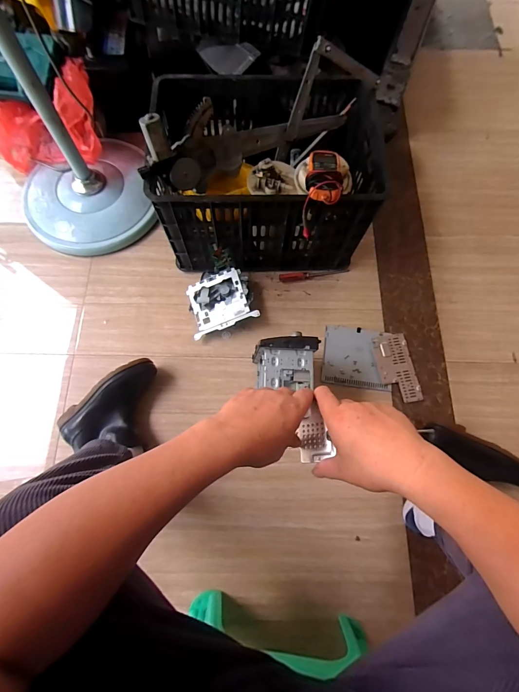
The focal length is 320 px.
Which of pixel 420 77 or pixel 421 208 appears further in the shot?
pixel 420 77

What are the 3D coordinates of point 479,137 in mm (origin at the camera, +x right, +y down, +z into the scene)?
(754, -713, 1109)

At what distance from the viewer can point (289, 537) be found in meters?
0.72

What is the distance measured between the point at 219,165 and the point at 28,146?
0.74 m

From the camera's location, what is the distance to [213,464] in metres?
0.29

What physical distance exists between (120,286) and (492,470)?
1.03 meters

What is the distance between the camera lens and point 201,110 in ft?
2.04

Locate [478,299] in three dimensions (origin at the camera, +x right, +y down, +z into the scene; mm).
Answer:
(620, -133, 918)

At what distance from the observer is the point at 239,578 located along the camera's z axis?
68.4cm

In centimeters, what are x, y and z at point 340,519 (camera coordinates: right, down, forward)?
(18.3, 39.3, 73.5)

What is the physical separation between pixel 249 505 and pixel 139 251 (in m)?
0.74

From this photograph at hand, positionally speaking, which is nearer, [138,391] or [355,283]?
[138,391]

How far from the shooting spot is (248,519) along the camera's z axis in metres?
0.72

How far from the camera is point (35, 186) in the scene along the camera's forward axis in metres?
0.98

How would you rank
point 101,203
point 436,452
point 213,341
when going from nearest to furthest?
point 436,452, point 213,341, point 101,203

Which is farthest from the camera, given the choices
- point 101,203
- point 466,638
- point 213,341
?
point 101,203

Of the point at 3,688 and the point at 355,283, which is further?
the point at 355,283

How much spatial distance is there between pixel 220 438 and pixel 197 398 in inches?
20.27

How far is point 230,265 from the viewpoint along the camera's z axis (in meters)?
0.84

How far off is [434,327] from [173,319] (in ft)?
2.32

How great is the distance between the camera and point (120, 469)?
278mm

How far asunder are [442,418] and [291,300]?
0.48 m

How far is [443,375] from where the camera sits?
2.754 ft
